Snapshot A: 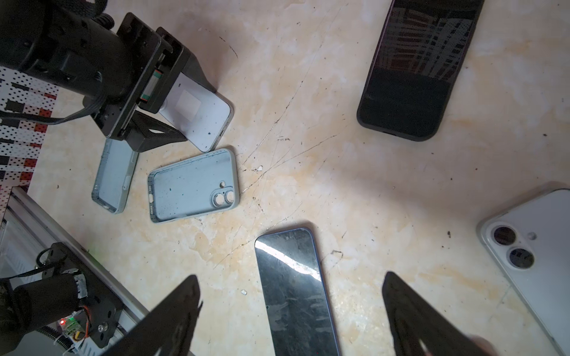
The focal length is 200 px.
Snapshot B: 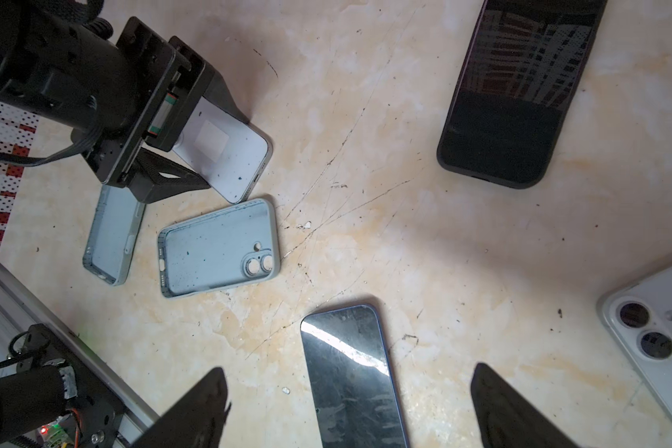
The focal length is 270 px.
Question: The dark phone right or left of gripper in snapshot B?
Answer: right

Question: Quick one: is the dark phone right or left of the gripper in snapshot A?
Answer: right

